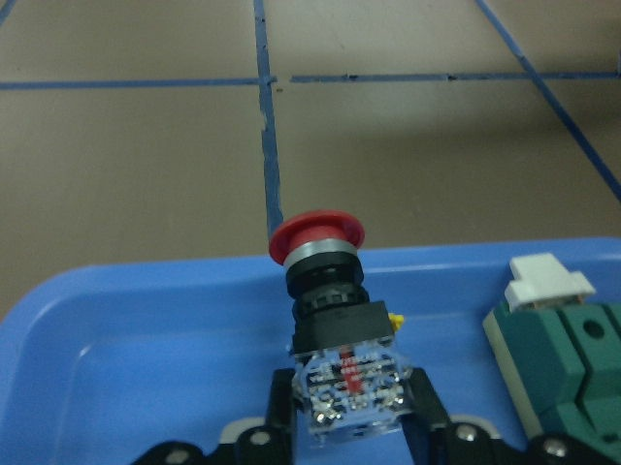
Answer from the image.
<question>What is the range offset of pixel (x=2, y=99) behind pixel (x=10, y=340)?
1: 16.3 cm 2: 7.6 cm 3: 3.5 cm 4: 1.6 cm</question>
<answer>1: 16.3 cm</answer>
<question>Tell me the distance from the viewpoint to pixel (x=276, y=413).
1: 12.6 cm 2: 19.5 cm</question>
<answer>1: 12.6 cm</answer>
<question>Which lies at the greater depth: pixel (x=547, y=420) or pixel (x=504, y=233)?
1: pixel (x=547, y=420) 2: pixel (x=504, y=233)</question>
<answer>2: pixel (x=504, y=233)</answer>
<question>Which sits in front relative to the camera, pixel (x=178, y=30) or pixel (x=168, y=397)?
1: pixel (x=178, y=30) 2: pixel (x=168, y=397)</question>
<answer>2: pixel (x=168, y=397)</answer>
